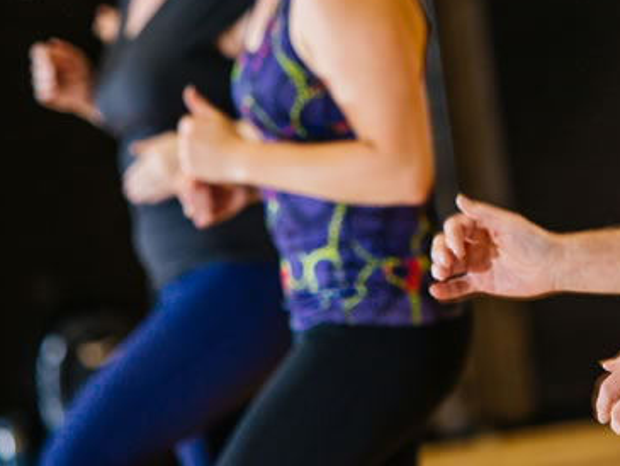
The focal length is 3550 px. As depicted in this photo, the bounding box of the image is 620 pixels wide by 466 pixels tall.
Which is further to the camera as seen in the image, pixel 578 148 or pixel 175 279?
pixel 175 279

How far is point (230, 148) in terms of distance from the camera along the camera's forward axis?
470 centimetres

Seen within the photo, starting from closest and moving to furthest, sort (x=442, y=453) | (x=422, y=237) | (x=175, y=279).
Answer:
(x=422, y=237)
(x=175, y=279)
(x=442, y=453)

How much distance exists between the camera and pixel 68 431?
5109 millimetres

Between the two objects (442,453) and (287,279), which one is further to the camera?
(442,453)

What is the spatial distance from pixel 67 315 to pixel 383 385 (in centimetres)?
560

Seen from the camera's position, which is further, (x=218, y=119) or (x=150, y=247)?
(x=150, y=247)

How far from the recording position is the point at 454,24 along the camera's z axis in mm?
10425

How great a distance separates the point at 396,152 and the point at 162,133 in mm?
1307

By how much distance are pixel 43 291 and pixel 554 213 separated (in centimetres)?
543

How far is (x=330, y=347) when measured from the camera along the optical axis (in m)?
4.57

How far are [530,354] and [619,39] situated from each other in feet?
21.8

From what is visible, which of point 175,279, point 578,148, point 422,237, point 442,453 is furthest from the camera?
point 442,453

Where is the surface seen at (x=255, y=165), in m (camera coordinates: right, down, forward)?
(-0.07, -0.09, 4.64)

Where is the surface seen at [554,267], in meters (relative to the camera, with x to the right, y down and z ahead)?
(0.25, 0.04, 3.59)

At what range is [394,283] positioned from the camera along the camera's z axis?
4.62 metres

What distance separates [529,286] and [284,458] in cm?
90

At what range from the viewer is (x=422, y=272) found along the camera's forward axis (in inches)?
183

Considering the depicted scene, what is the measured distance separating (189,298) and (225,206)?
47cm

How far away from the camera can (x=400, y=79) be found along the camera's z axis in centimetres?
455

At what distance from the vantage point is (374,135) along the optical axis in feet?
14.9

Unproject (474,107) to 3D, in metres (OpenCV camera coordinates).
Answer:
(0.49, -0.37, 10.44)

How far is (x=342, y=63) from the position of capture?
4.56m
